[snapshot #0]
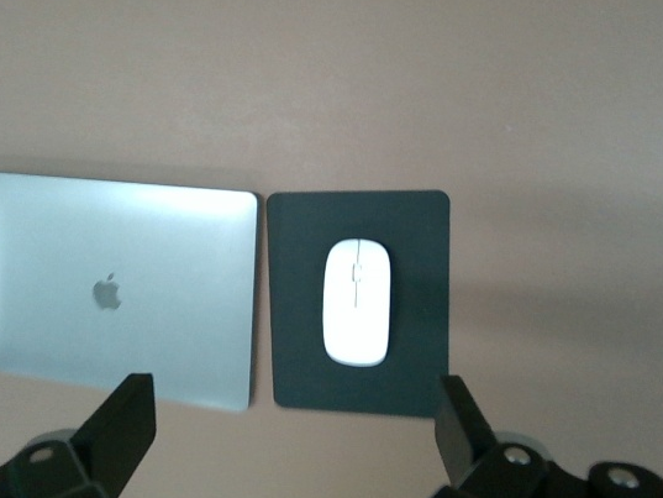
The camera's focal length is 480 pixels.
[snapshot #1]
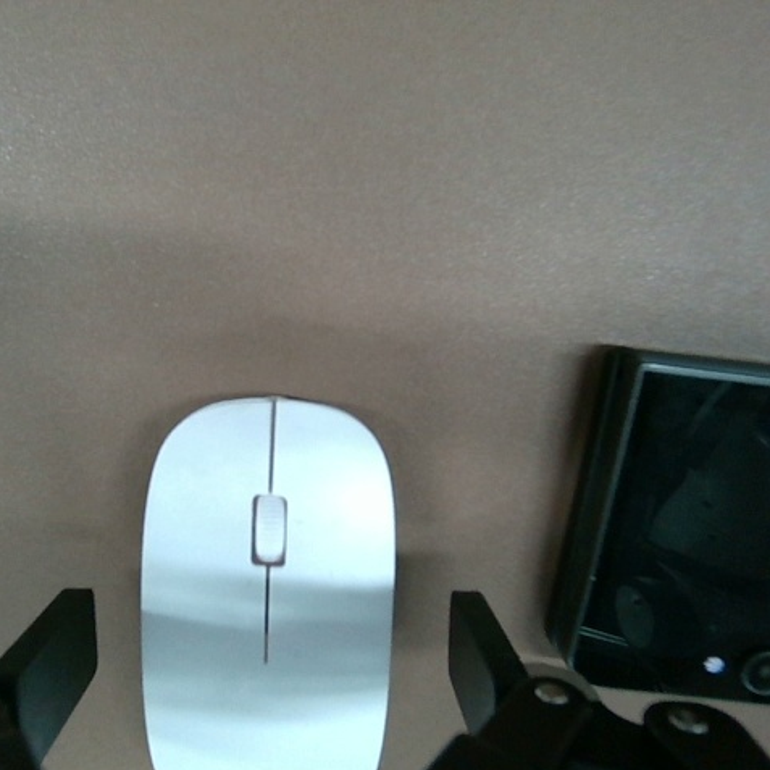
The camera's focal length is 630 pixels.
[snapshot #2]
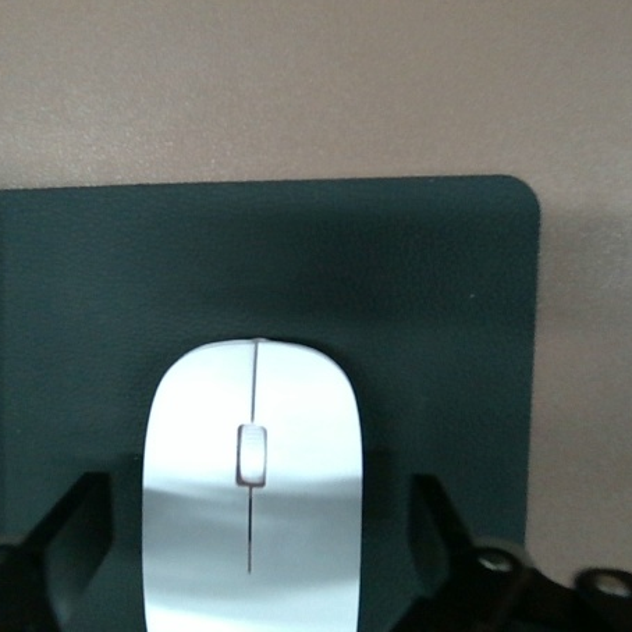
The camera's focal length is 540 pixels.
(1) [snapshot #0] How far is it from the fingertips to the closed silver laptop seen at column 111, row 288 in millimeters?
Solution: 367 millimetres.
